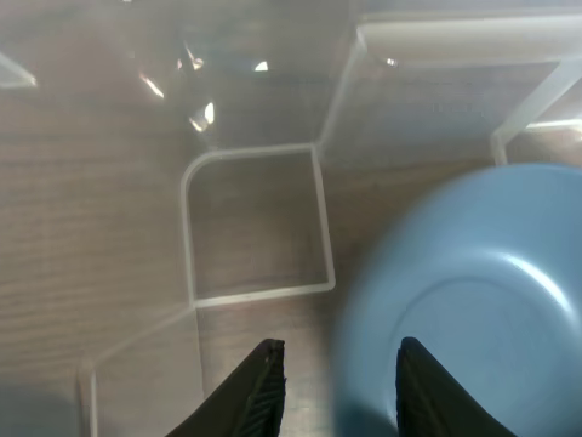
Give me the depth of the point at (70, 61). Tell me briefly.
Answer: The camera is separated from the point at (70, 61) by 21.5 cm.
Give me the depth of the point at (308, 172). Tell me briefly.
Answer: The camera is separated from the point at (308, 172) by 20.5 cm.
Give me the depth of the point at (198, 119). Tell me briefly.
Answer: The camera is separated from the point at (198, 119) by 21.1 cm.
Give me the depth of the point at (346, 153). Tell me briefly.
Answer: The camera is separated from the point at (346, 153) by 20.0 cm.
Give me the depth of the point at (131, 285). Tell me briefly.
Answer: The camera is separated from the point at (131, 285) by 19.8 cm.
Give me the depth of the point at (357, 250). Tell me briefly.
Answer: The camera is separated from the point at (357, 250) by 20.1 cm.
